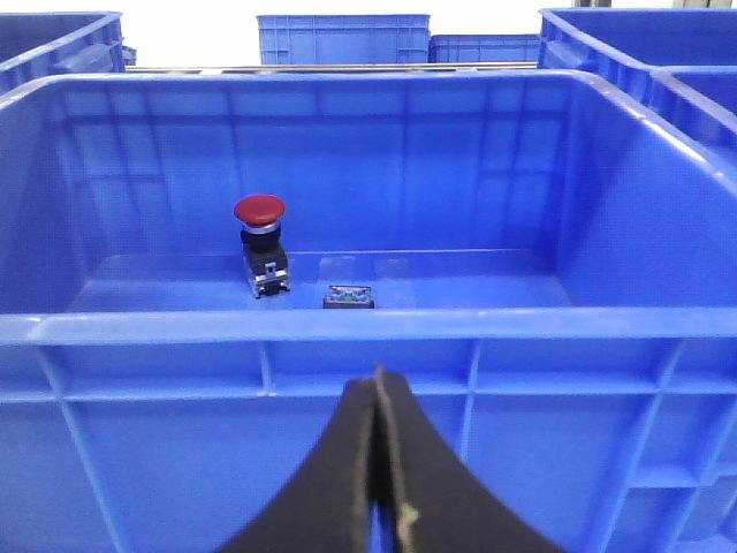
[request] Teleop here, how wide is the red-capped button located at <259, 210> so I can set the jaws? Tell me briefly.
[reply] The real-world width of the red-capped button located at <259, 210> is close to 3.7 centimetres.
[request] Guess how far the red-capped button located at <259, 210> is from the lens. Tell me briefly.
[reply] The camera sees the red-capped button located at <259, 210> at a depth of 41.3 centimetres.
